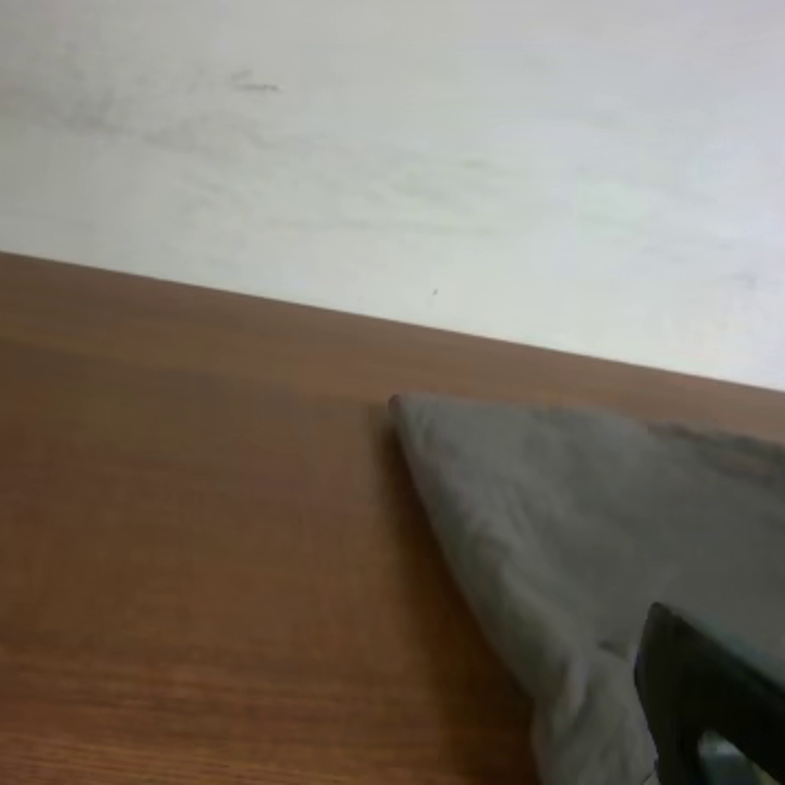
from the fingertips, is the grey fabric @ column 607, row 513 under 70 cm away
Return a boolean.
True

